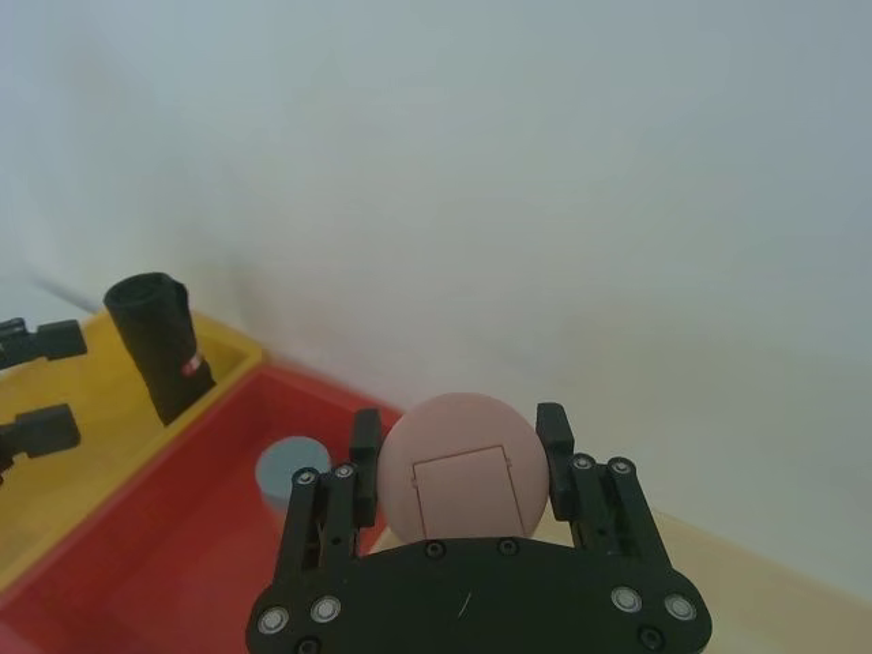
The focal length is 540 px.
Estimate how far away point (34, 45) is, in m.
0.406
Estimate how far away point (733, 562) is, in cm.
33.4
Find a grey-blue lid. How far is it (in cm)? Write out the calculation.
Location: (294, 453)
Edges: (261, 491), (318, 442)
Span in pixels = sqrt((318 - 261)^2 + (491 - 442)^2) = 75 px
Actual span ≈ 4.8 cm
Depth = focal length * actual span / span in pixels = 540 * 4.8 / 75 = 34.6 cm
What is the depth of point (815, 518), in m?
0.294
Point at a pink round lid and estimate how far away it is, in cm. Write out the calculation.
Location: (461, 462)
Edges: (379, 469), (545, 462)
Span in pixels = sqrt((545 - 379)^2 + (469 - 462)^2) = 166 px
Actual span ≈ 4.4 cm
Depth = focal length * actual span / span in pixels = 540 * 4.4 / 166 = 14.3 cm
